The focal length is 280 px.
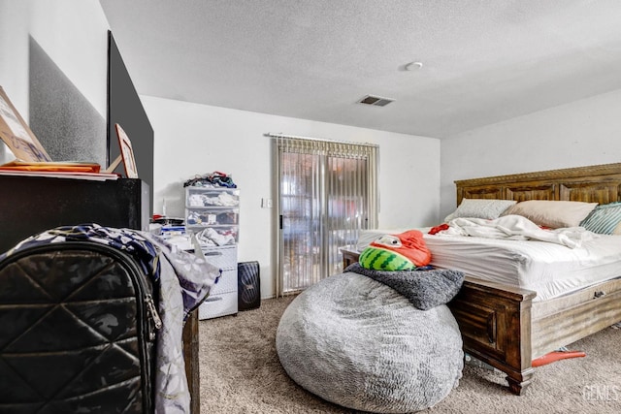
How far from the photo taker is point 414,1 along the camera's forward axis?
1539 millimetres

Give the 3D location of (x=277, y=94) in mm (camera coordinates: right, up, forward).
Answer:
(-335, 1126, 2832)

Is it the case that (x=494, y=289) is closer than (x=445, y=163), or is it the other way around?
(x=494, y=289)

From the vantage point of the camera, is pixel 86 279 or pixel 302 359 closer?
pixel 86 279

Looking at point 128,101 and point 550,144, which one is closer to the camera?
point 128,101

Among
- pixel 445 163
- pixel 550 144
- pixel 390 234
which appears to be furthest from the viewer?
pixel 445 163

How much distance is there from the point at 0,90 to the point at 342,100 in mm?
2682

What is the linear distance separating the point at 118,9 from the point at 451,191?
444 cm

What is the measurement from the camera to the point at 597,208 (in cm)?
269

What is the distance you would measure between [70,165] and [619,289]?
3.40 meters

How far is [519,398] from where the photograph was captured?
1.52 metres

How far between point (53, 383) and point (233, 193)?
8.83 ft

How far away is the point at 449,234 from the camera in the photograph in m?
2.61

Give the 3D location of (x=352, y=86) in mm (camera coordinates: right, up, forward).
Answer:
(396, 1129, 2656)

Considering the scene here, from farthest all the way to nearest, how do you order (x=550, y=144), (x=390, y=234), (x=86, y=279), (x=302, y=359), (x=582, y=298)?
(x=550, y=144) → (x=390, y=234) → (x=582, y=298) → (x=302, y=359) → (x=86, y=279)

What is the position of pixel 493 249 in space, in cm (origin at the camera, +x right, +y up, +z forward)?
(116, -27, 180)

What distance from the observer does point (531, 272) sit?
65.5 inches

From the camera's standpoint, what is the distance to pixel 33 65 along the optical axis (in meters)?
0.91

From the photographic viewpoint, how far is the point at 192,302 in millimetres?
681

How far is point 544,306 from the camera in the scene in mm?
1713

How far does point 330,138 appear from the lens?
12.5 feet

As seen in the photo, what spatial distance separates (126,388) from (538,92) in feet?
12.3

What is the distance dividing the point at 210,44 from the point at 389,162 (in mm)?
2965
